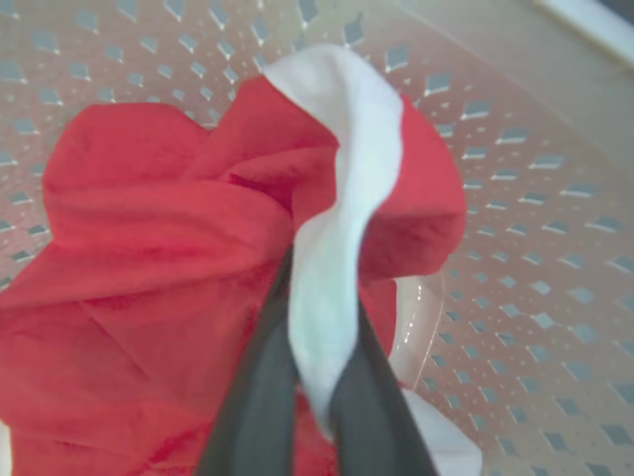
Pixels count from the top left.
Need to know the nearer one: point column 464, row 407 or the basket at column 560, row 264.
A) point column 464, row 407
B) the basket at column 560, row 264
B
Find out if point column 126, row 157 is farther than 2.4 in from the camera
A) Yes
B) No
A
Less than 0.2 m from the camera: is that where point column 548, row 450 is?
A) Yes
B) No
A
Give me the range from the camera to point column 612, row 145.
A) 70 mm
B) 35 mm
A
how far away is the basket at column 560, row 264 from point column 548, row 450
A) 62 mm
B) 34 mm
A
